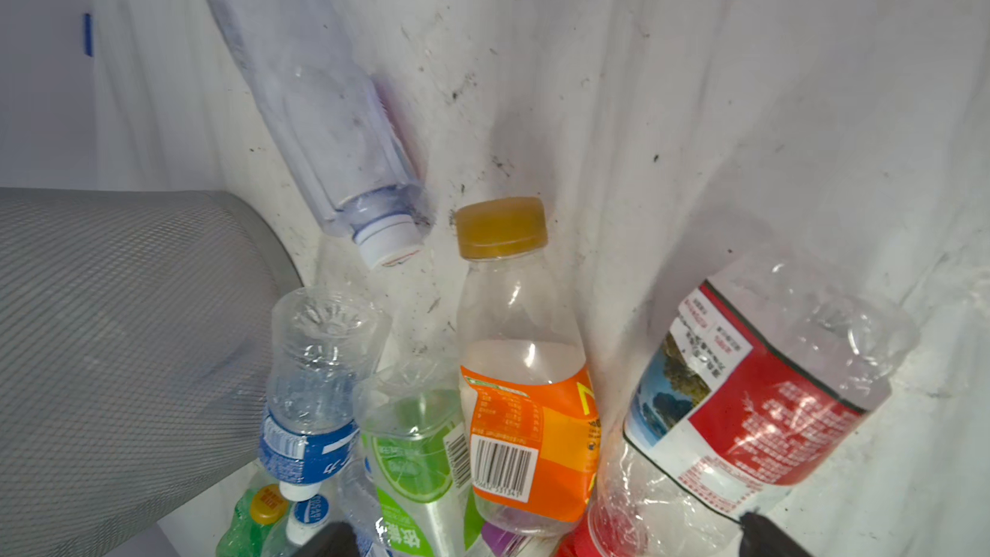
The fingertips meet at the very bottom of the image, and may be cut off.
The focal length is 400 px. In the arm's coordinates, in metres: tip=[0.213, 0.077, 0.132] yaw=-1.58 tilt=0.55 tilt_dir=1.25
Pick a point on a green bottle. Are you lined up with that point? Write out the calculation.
Green bottle: pixel (259, 509)
Where the gripper would land: (636, 392)
Error right in the picture ≈ -0.333 m
Error up in the picture ≈ -0.199 m
Picture right, in the arm's axes = (cos(yaw), sin(yaw)) = (cos(-1.58), sin(-1.58)) = (-0.009, -1.000)
Picture up, in the arm's axes = (-sin(yaw), cos(yaw)) = (1.000, -0.009)
Move = error right × picture right + error up × picture up = -0.333 × (-0.009, -1.000) + (-0.199) × (1.000, -0.009) = (-0.196, 0.335) m
Goal = tip + move = (0.213, 0.077) + (-0.196, 0.335) = (0.017, 0.412) m
Length of the move = √((-0.196)² + 0.335²) = 0.388 m
Lined up (within 0.02 m)? 0.388 ≥ 0.02, so no
